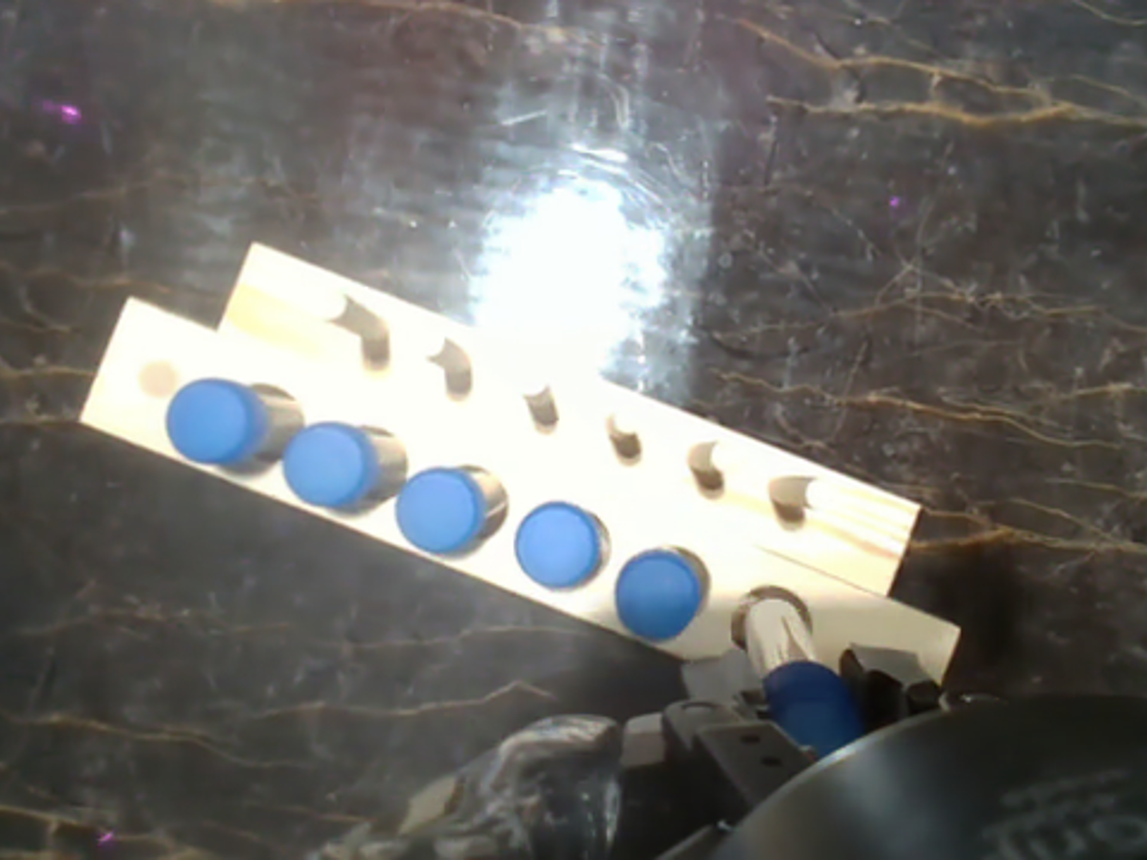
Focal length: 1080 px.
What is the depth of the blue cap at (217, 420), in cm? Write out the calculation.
Real span ~ 2.0 cm
Endpoints: (217, 381), (217, 464)
Span in the image = 464 - 381 = 83 px
Depth = focal length * real span / span in the image = 1080 * 2.0 / 83 = 26.0 cm
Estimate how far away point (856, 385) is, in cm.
37.1
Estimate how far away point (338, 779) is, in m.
0.366
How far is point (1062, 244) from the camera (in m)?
0.373
